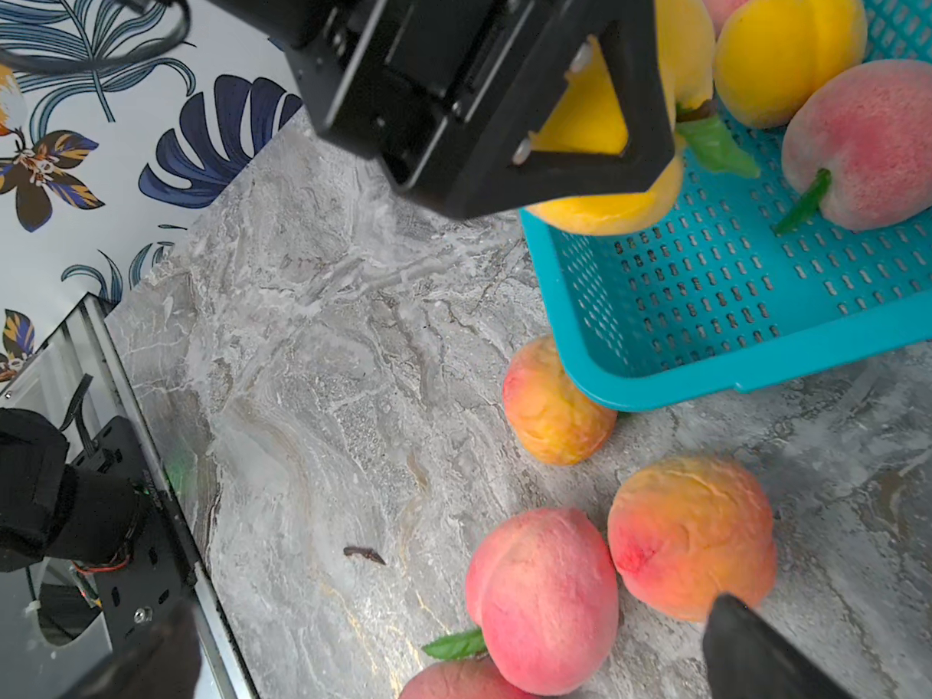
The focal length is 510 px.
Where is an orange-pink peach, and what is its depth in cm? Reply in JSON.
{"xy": [691, 529], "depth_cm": 21.8}
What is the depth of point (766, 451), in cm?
27.9
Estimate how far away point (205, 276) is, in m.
0.546
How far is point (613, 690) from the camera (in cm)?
26.2
